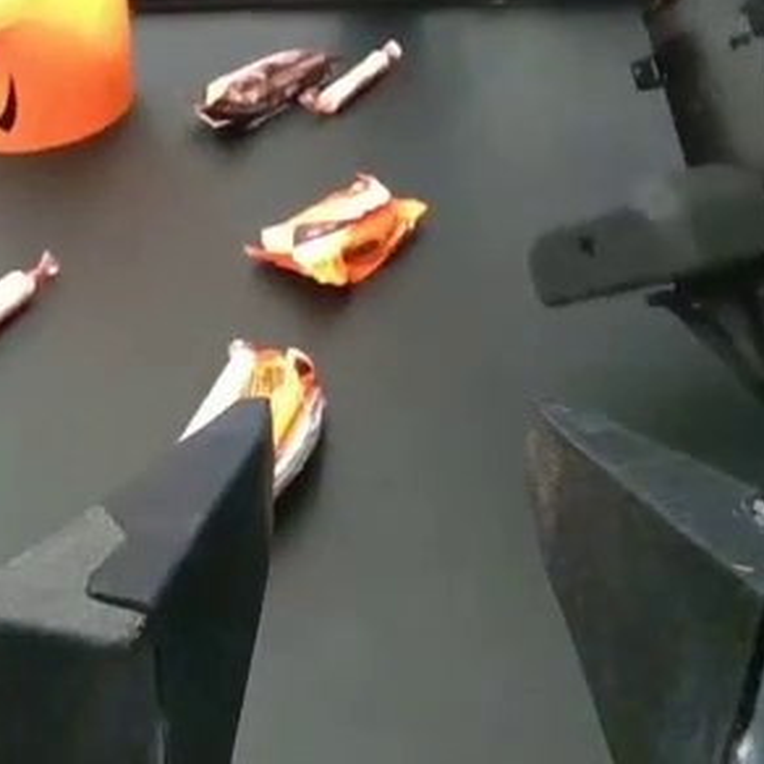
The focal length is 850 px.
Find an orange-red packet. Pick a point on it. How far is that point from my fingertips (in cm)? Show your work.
Where the fingertips would meet: at (399, 449), depth ≈ 11.0 cm
Orange-red packet: at (341, 239), depth ≈ 35.9 cm
Ahead = object depth - fingertip depth = 35.9 - 11.0 = 24.9 cm
Right of the fingertips ≈ -0.1 cm
Down from the fingertips ≈ -4.5 cm
Total distance = √(ahead² + right² + down²) = √(24.9² + (-0.1)² + (-4.5)²) = 25.3 cm
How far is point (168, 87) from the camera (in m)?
0.527
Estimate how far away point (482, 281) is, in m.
0.362
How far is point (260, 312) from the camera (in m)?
0.357
